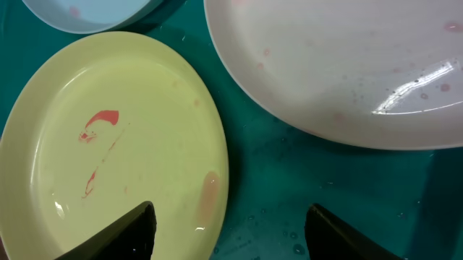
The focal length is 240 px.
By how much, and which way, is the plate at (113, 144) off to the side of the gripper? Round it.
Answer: That's 8 cm left.
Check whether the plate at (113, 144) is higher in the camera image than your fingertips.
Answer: Yes.
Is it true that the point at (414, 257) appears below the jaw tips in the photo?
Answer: Yes.
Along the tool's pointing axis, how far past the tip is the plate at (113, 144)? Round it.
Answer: 8 cm along the approach axis.
